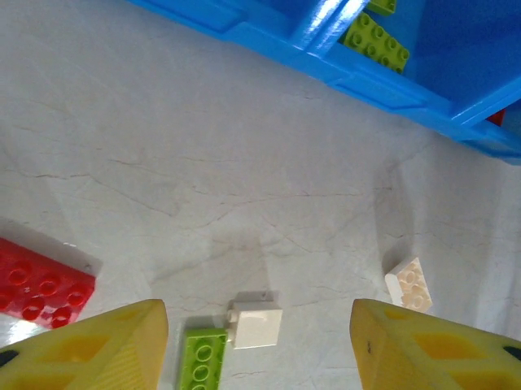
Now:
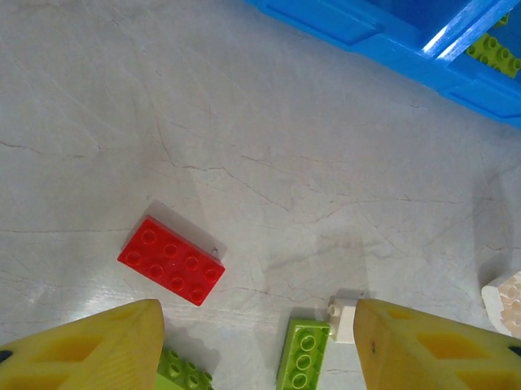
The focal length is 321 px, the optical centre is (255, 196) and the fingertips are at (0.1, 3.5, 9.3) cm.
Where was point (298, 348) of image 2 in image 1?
[194, 359]
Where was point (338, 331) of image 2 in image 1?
[236, 336]
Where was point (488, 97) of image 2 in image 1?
[374, 89]
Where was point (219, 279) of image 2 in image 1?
[90, 299]
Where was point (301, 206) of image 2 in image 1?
[188, 211]
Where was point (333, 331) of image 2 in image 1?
[231, 338]
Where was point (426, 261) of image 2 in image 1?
[330, 255]
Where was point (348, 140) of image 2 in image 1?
[237, 137]
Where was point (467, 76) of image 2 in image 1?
[346, 68]
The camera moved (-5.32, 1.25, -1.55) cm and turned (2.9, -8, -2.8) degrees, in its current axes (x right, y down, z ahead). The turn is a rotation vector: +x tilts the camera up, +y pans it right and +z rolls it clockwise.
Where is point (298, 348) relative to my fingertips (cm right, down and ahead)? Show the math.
In image 1: (194, 359)
Lens distortion: small
Corrected for the turn = (194, 359) rotated by (-2.9, 8, 2.8) degrees = (230, 375)
Disparity in x = 230 - 298 = -68 px
Pixels from centre = 230 - 255 = -25 px
Depth = (focal length * move right - pixels from centre * move ahead) / disparity = (321 * (-5.32) - (-25) * (-1.55)) / (-68) = (-1707.72 - 38.75) / (-68) = -1746.47 / (-68) = 25.7 cm
Right of the camera = (x - centre x) * depth / focal length = (298 - 255) * 25.7 / 321 = 3.4 cm
Down from the camera = (y - centre y) * depth / focal length = (348 - 196) * 25.7 / 321 = 12.2 cm
Offset = (right, down, depth) - fingertips = (3.4, 12.2, 25.7) - (0.1, 3.5, 9.3) = (3.3, 8.7, 16.4) cm
Would the fingertips close on that exact spot? no
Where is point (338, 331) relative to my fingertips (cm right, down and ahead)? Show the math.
In image 1: (236, 336)
Lens distortion: small
Corrected for the turn = (236, 336) rotated by (-2.9, 8, 2.8) degrees = (274, 356)
Disparity in x = 274 - 338 = -64 px
Pixels from centre = 274 - 255 = 19 px
Depth = (focal length * move right - pixels from centre * move ahead) / disparity = (321 * (-5.32) - 19 * (-1.55)) / (-64) = (-1707.72 - (-29.45)) / (-64) = -1678.27 / (-64) = 26.2 cm
Right of the camera = (x - centre x) * depth / focal length = (338 - 255) * 26.2 / 321 = 6.8 cm
Down from the camera = (y - centre y) * depth / focal length = (331 - 196) * 26.2 / 321 = 11.0 cm
Offset = (right, down, depth) - fingertips = (6.8, 11.0, 26.2) - (0.1, 3.5, 9.3) = (6.7, 7.5, 16.9) cm
Would the fingertips close on that exact spot? no
